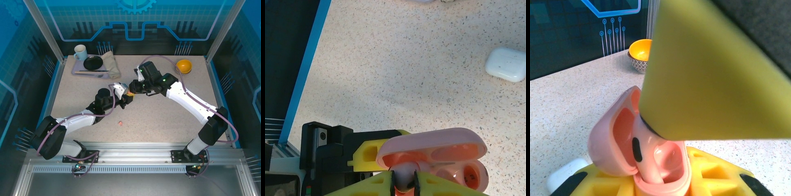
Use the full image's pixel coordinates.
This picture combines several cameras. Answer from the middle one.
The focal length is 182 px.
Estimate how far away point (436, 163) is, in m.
0.103
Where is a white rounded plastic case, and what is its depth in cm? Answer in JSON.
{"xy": [509, 64], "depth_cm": 26.3}
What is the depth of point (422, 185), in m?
0.072
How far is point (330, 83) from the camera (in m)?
0.500
